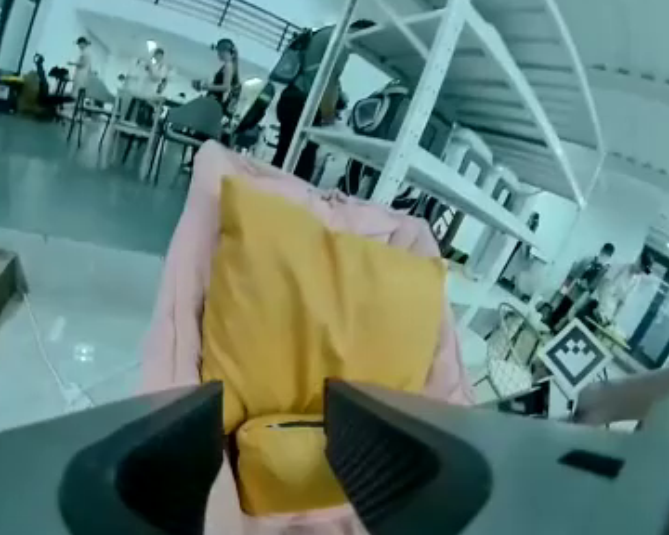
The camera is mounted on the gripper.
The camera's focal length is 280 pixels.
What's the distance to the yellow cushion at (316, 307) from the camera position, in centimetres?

about 40.7 centimetres

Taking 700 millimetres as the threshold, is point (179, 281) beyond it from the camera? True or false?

false

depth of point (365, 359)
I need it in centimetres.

about 46.2 centimetres

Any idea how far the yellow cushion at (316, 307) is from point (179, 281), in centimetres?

about 19.9 centimetres

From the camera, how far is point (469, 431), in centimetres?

about 6.0 centimetres

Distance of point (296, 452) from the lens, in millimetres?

about 330 millimetres

